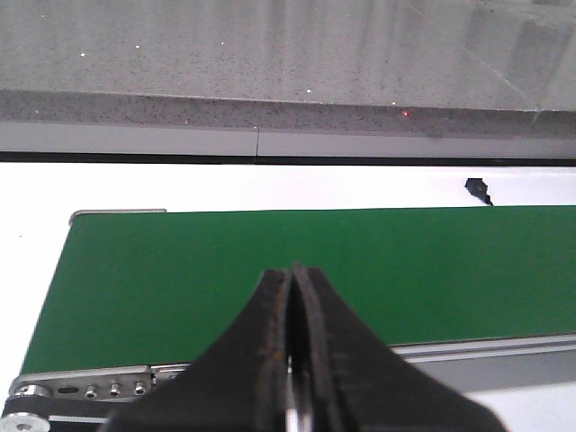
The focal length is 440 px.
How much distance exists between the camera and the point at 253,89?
56.9 centimetres

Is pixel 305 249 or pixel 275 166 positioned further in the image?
pixel 275 166

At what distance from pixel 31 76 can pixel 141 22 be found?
249mm

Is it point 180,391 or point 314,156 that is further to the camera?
point 314,156

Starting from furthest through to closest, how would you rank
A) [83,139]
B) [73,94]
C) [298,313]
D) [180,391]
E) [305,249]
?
[83,139], [73,94], [305,249], [298,313], [180,391]

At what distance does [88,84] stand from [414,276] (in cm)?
42.5

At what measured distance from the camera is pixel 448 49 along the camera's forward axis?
0.786 meters

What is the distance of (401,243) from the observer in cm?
40.1

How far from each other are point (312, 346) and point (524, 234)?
41.9cm

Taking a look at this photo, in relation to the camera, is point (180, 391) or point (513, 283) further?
point (513, 283)

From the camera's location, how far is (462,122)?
601 millimetres

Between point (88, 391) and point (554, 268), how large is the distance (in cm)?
38.4

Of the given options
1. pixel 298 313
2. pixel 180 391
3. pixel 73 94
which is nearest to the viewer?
pixel 180 391

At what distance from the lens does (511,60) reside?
30.44 inches

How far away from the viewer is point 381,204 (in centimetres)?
56.3

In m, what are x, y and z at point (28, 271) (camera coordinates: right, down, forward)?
(-0.245, 0.069, 0.421)

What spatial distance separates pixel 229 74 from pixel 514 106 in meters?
0.389

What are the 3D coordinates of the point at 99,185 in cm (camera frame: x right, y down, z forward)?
(-22.7, -1.4, 53.4)

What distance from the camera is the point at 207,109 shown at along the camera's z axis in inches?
21.42

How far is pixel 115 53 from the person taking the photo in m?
0.610

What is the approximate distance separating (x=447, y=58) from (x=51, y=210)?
2.074 feet

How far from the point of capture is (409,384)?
6.1cm

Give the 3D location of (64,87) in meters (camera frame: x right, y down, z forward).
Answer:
(-0.258, -0.127, 0.515)
